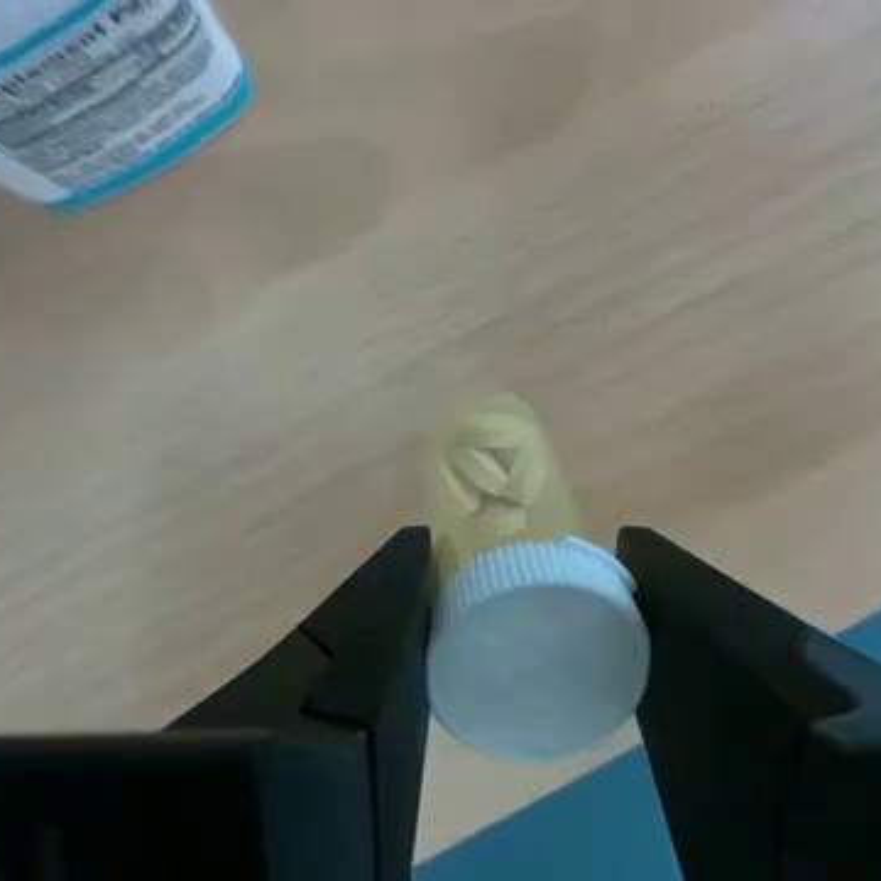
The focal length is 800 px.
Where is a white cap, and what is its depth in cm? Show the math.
Location: (537, 664)
Opposite edges: (538, 544), (538, 759)
Apparent span = 759 - 544 = 215 px
Real span ≈ 2.5 cm
Depth = focal length · real span / apparent span = 800 · 2.5 / 215 = 9.3 cm
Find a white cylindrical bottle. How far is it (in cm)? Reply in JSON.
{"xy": [64, 94], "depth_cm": 11.6}
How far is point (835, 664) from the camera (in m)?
0.068
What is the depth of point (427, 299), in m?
0.159
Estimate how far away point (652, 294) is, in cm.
16.1
